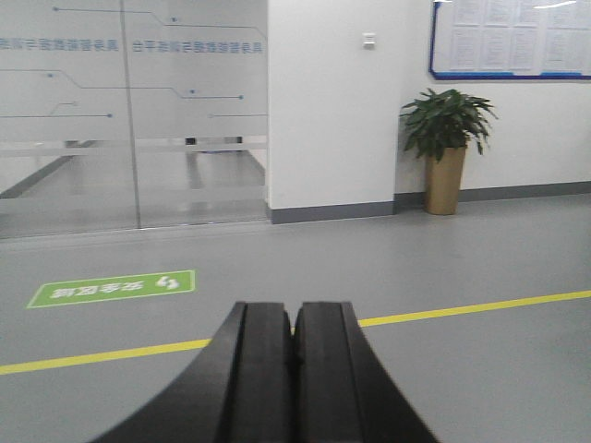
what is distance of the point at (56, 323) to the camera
6.5 feet.
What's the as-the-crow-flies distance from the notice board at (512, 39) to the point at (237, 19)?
7.3 feet.
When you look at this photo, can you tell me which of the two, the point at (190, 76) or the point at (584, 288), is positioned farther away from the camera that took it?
The point at (190, 76).
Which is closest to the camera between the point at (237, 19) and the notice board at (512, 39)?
The point at (237, 19).
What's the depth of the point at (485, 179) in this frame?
12.8 feet.
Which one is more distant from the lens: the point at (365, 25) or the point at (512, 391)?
The point at (365, 25).
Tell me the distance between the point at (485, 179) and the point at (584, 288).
5.7 feet.
